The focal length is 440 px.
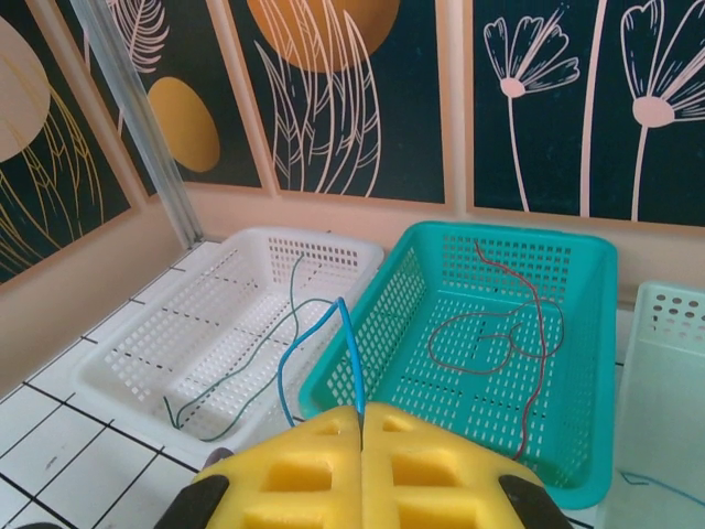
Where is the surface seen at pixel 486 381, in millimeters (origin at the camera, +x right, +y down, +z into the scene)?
(158, 133, 512)

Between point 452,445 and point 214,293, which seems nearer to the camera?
point 452,445

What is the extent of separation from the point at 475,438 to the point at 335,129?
1.532ft

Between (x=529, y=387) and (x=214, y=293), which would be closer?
(x=529, y=387)

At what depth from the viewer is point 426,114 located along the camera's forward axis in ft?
1.903

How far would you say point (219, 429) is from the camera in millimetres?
520

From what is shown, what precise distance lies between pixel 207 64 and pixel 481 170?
1.539ft

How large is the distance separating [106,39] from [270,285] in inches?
20.12

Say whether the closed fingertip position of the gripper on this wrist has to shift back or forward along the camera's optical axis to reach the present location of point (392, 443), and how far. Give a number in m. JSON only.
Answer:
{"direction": "back", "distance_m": 0.020}

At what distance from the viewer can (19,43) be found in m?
0.654

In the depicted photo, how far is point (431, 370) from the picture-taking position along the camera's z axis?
0.539 meters

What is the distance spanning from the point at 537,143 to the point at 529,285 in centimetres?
18.5

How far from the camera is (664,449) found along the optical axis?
41.5 cm

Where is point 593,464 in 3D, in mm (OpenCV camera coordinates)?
(176, 143, 314)

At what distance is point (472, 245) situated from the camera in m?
0.601

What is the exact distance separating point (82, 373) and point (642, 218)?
2.265ft

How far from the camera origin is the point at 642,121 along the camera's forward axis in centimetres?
47.2

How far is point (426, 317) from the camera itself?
2.015 ft

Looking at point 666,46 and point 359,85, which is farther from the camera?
point 359,85

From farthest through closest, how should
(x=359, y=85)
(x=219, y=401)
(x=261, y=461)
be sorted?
(x=359, y=85) > (x=219, y=401) > (x=261, y=461)

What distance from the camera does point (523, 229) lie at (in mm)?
568

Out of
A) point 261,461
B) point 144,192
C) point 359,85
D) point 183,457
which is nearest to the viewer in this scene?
point 261,461

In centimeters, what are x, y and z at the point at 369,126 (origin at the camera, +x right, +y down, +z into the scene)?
(2.5, -20.7, 63.0)

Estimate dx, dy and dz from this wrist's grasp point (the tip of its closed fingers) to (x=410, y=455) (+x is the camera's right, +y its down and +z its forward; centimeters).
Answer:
(0.7, -0.4, -2.3)

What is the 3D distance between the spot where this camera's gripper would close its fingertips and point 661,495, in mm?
432

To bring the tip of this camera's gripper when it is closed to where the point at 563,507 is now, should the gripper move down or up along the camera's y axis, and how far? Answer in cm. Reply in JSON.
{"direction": "down", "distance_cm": 13.0}

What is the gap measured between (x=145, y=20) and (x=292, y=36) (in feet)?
0.936
